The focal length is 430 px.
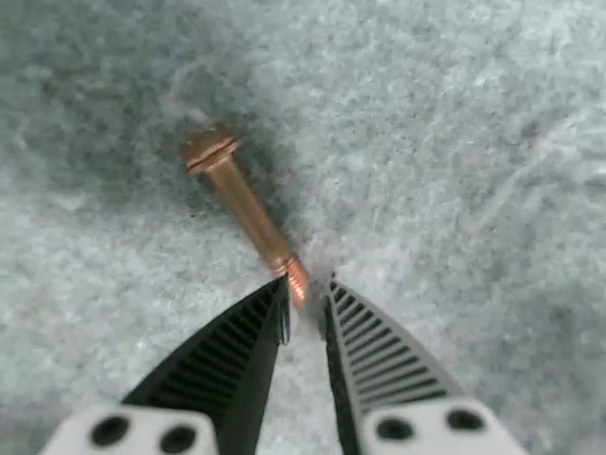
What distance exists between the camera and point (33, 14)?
0.396 feet

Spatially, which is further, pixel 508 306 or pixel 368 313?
pixel 508 306

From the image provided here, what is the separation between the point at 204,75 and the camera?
12.8cm

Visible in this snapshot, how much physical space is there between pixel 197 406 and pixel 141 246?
6.6cm

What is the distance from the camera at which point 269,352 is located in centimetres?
11.5

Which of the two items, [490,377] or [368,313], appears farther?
[490,377]

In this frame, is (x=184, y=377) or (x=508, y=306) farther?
(x=508, y=306)

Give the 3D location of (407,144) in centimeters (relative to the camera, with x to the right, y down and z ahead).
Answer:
(3.3, -2.7, 13.7)

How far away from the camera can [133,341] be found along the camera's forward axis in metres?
0.140

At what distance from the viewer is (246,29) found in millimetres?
127

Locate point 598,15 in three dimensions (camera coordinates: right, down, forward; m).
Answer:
(0.096, -0.069, 0.137)

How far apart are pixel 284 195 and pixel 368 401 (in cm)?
7.1

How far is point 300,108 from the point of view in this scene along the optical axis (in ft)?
0.433

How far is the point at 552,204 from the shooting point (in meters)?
0.146

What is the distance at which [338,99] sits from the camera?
0.133 m

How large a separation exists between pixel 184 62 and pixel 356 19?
0.053 metres

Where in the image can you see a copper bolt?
[239,198]

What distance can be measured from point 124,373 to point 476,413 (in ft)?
0.366
